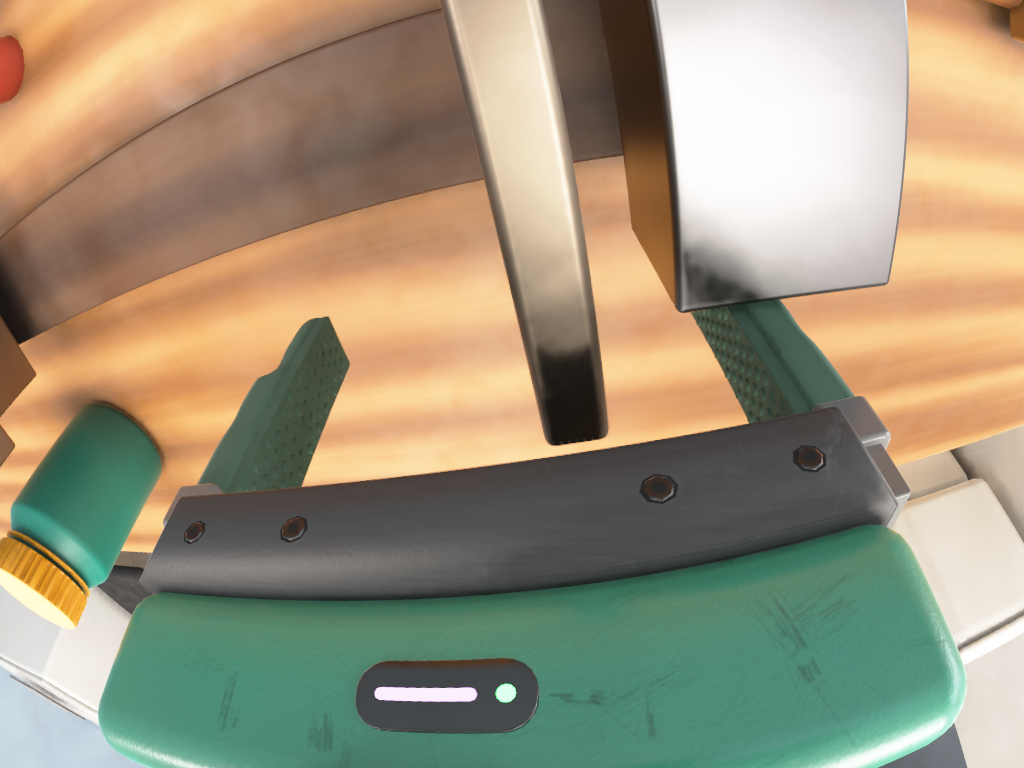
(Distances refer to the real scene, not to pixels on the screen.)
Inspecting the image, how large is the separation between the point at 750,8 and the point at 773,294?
6.3 centimetres

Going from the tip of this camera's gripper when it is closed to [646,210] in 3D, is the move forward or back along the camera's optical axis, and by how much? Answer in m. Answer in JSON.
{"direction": "back", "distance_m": 0.033}

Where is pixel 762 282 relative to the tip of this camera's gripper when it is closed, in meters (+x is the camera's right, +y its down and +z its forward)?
(0.058, 0.000, -0.049)

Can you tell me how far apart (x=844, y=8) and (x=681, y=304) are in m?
0.07

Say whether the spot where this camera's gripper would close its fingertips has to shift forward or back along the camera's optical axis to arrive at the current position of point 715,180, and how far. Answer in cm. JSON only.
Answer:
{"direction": "back", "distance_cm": 6.3}

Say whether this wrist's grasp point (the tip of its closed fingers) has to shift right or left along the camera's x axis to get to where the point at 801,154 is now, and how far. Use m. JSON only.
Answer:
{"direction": "right", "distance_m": 0.061}

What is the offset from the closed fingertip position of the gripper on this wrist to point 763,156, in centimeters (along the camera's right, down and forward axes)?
(5.2, -2.2, -6.7)

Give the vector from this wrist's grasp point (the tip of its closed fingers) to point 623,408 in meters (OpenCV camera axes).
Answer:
(0.058, 0.036, 0.100)

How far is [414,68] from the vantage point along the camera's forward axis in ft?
0.44

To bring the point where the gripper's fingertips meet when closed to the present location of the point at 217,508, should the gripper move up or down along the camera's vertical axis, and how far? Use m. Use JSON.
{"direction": "down", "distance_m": 0.044}

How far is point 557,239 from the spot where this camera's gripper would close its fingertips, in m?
0.09

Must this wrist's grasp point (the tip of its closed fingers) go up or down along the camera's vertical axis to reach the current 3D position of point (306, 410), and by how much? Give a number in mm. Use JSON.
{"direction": "down", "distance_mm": 30}

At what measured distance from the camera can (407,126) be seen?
0.477 ft

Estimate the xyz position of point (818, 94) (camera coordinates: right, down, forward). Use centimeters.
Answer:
(6.0, -5.7, 7.5)

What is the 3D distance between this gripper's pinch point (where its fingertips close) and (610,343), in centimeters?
8.9

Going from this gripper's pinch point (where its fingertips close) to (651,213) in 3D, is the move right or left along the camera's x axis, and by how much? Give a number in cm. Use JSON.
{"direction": "right", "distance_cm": 3.5}

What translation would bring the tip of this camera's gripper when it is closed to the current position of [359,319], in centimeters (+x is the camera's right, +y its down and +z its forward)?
(-6.7, -0.6, 6.8)

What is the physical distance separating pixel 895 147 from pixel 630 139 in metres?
0.07

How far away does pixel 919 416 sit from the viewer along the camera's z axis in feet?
0.84

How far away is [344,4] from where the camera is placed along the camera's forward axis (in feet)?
0.45
